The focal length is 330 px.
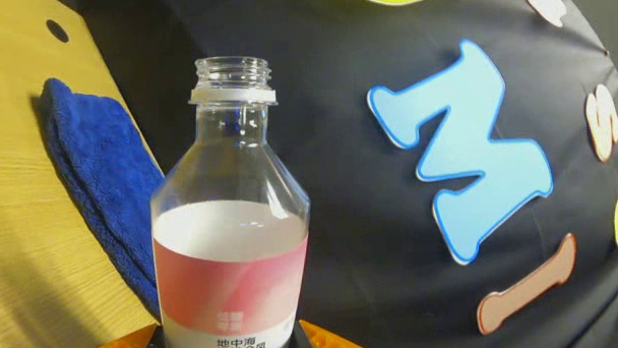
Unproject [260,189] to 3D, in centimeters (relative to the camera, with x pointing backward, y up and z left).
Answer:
(-9.7, -0.5, 1.4)

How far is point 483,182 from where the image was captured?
21.96 inches

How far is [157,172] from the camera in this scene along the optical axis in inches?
14.48

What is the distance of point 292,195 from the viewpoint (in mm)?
105

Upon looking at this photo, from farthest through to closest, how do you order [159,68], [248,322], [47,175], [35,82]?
[159,68] → [35,82] → [47,175] → [248,322]

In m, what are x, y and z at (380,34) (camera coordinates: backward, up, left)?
(-0.541, 0.287, -0.147)

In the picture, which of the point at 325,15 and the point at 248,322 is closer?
the point at 248,322

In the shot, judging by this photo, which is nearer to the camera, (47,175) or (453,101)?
(47,175)

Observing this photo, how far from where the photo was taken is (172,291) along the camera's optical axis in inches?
3.61

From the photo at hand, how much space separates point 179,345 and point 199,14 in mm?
599

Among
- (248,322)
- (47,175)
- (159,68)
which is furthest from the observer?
(159,68)

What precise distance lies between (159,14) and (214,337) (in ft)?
2.02

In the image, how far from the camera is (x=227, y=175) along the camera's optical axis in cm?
9.5

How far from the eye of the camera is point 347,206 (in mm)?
529

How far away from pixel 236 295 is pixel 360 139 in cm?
46.9

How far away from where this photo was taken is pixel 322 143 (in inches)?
20.76

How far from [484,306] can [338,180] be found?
0.44m

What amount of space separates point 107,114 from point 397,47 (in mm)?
497

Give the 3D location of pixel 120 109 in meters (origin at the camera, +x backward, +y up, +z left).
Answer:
(-0.372, 0.103, 0.246)

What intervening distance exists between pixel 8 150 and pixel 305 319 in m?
0.52

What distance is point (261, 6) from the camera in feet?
1.71

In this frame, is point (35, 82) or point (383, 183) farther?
point (383, 183)

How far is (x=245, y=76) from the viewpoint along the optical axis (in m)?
0.10
